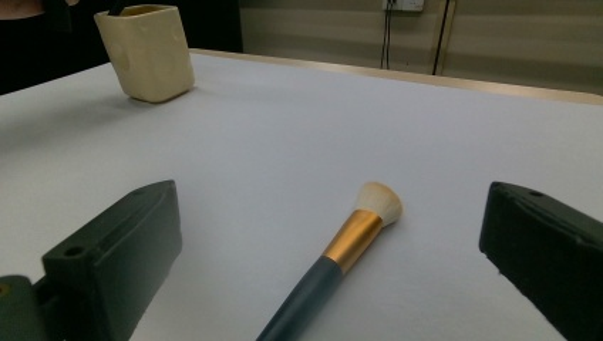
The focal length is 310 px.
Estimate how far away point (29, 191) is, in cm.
27.0
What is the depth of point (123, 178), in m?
0.278
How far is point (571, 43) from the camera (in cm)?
117.1
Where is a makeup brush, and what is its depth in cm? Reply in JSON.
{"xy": [377, 210], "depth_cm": 20.2}
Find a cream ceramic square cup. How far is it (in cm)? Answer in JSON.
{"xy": [142, 37], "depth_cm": 36.5}
